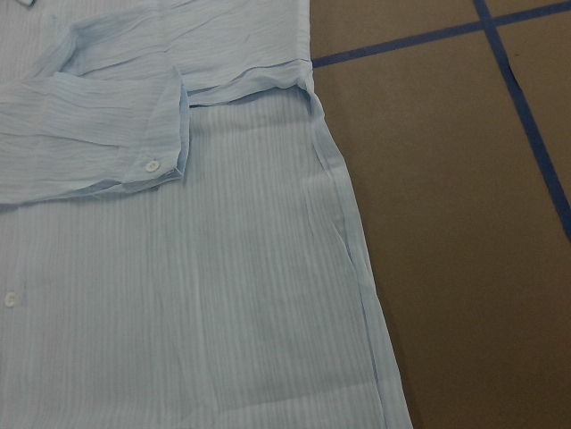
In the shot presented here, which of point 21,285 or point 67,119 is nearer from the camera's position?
point 21,285

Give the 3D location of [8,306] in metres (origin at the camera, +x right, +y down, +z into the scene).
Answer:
(-0.226, 0.076, 0.335)

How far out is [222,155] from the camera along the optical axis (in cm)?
35.1

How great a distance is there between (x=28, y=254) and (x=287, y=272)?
22.2 cm

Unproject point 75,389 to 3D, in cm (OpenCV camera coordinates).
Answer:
(-15.6, 13.0, 30.3)

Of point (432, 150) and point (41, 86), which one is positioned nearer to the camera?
point (432, 150)

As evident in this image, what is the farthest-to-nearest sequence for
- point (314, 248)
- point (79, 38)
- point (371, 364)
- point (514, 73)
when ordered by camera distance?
point (79, 38) → point (514, 73) → point (314, 248) → point (371, 364)

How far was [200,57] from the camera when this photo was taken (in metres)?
0.391

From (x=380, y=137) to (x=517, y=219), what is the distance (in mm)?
118

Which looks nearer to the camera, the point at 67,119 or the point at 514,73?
the point at 514,73

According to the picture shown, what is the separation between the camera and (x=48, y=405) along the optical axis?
0.302m

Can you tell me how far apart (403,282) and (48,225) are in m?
0.296

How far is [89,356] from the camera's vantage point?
31.0cm

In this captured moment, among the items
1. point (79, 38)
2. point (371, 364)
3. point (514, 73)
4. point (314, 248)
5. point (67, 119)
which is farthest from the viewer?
point (79, 38)

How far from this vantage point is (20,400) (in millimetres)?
307

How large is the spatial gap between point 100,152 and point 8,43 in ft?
0.663

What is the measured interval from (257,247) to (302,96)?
0.449 ft

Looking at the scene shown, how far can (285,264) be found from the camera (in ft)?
1.022

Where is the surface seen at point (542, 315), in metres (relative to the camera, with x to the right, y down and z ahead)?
(0.169, 0.067, 0.272)

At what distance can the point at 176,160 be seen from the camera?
34.6 centimetres

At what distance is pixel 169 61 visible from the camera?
396 mm

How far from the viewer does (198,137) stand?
36.0 cm

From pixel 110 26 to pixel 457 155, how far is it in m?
0.364
